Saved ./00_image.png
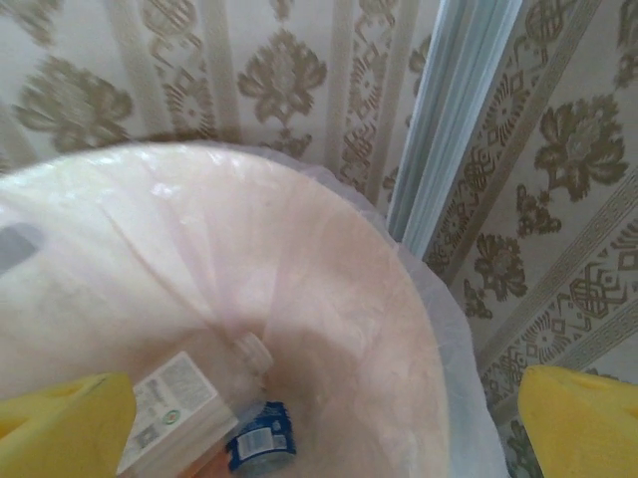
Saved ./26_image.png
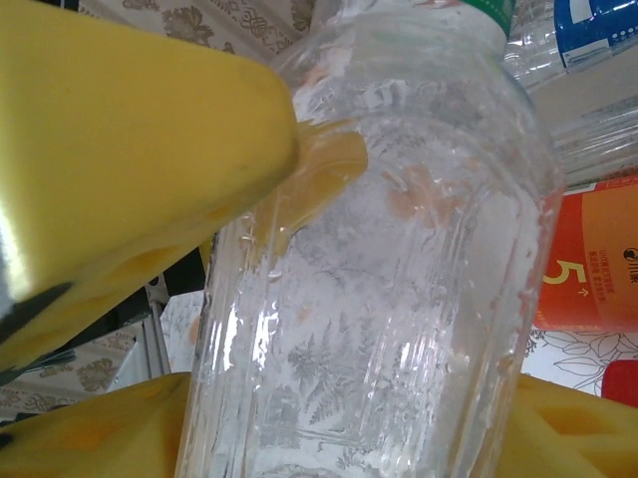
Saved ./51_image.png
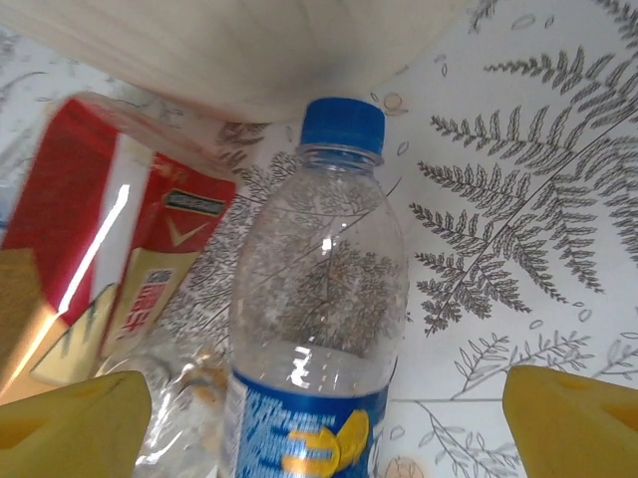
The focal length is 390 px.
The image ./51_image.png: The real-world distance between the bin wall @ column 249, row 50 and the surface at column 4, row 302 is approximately 132mm.
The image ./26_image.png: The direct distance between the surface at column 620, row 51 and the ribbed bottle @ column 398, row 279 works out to 189mm.
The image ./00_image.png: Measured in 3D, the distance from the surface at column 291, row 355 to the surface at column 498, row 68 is 285mm.
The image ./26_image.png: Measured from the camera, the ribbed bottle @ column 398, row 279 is 56mm away.
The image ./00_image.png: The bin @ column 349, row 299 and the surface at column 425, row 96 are 209mm apart.
